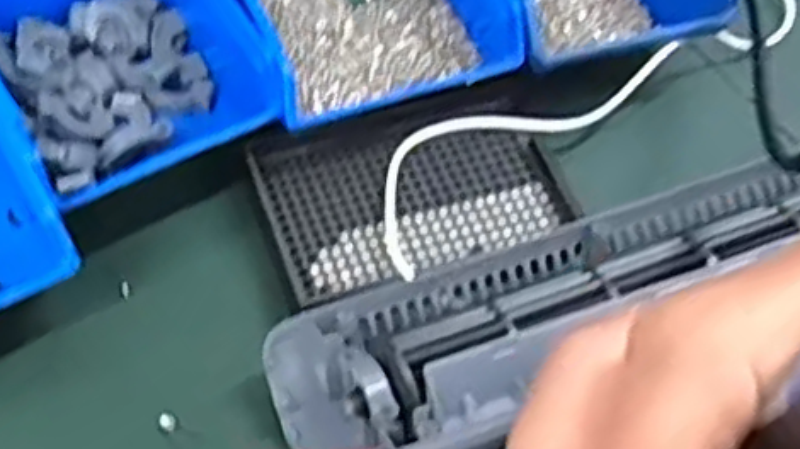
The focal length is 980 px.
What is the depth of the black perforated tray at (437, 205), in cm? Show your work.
Endpoints: (267, 230), (538, 149)
True span ≈ 12.9 cm
Span in pixels = √((538 - 267)² + (230 - 149)²) = 283 px
Depth = focal length · true span / span in pixels = 980 · 12.9 / 283 = 44.7 cm
